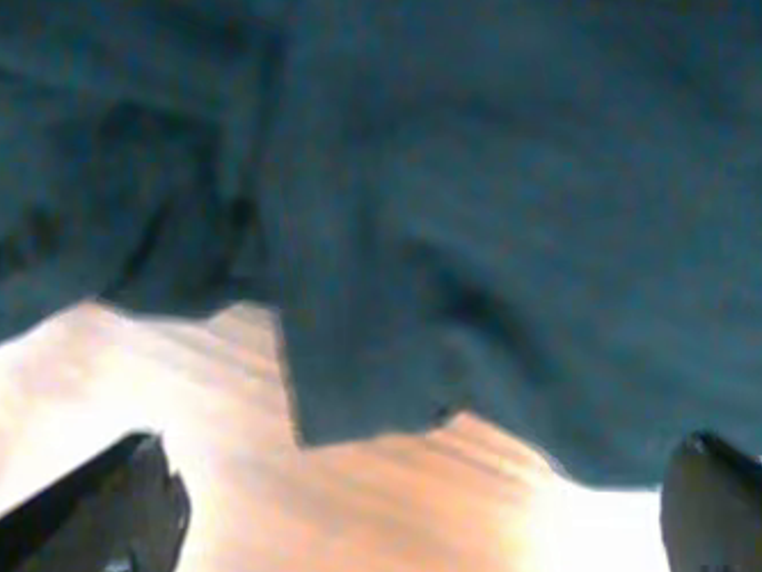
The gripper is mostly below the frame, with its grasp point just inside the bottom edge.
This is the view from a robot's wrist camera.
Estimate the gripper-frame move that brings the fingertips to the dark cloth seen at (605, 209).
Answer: Right 3.8 cm, then up 2.1 cm, then forward 7.3 cm
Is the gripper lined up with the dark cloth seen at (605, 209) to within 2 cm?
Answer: Nope
